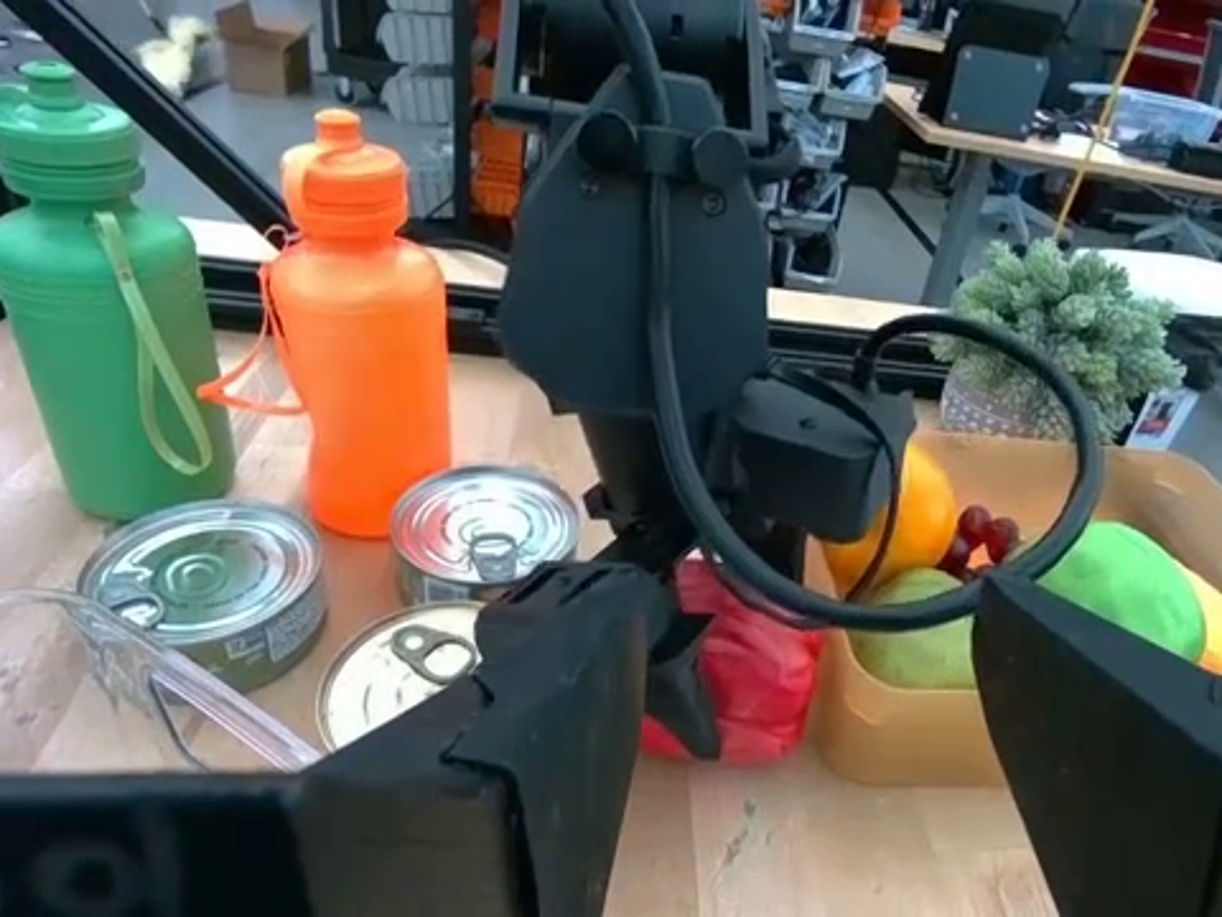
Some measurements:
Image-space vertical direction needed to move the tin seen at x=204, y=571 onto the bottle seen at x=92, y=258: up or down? Up.
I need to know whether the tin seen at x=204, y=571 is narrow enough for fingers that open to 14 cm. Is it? Yes.
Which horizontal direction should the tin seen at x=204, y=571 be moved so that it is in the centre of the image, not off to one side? Right.
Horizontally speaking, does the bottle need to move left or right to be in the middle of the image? Right.
